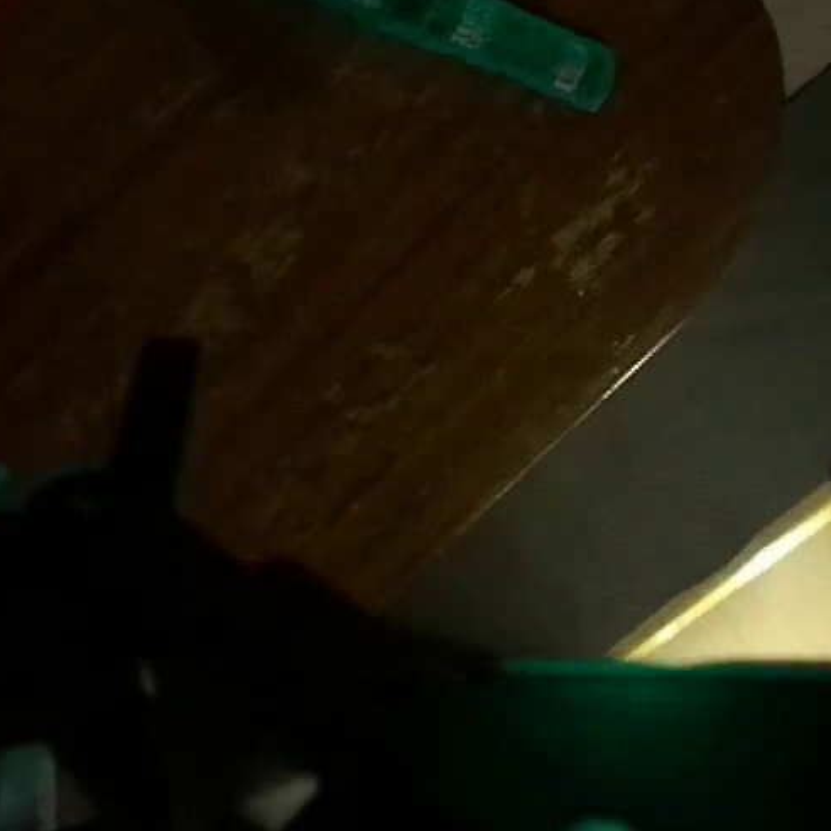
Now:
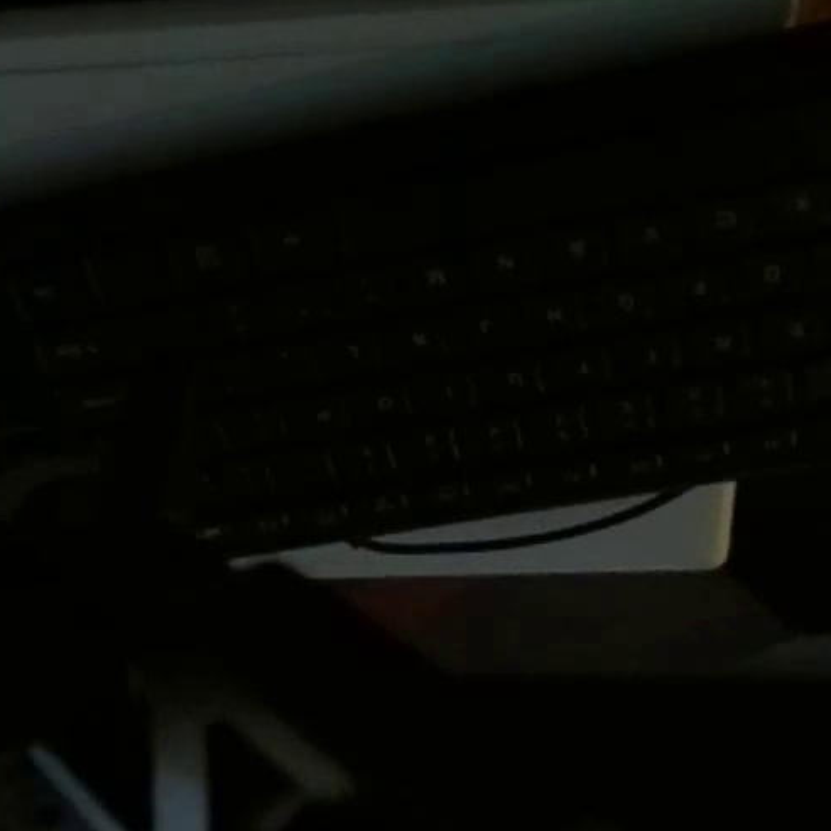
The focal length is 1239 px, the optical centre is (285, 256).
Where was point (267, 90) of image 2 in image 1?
out of view
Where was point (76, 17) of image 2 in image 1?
out of view
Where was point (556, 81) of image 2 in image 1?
out of view
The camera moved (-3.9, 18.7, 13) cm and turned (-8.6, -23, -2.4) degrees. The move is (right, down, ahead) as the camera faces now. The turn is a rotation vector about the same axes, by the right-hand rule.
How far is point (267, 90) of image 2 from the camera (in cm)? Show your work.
Same point in image 1: out of view, so can't triangulate
Depth by eye ≈ 32.6 cm
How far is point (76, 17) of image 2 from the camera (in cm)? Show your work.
Same point in image 1: out of view, so can't triangulate
Depth by eye ≈ 32.5 cm
